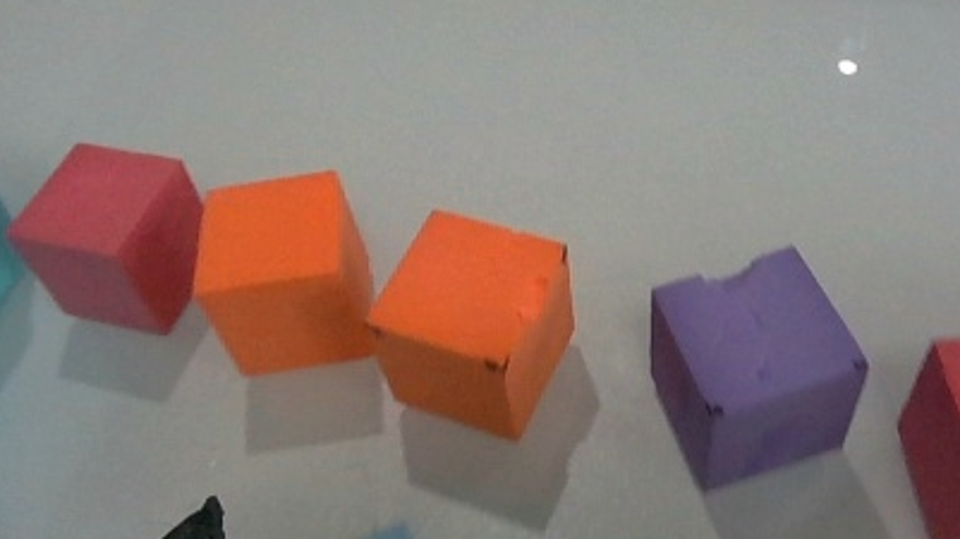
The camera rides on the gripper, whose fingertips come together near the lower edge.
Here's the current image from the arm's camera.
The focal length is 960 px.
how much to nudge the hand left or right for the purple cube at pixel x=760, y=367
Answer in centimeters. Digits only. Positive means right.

8.2

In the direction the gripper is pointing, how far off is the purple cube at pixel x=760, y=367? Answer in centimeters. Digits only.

20.6

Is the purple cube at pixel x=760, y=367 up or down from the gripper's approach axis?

down

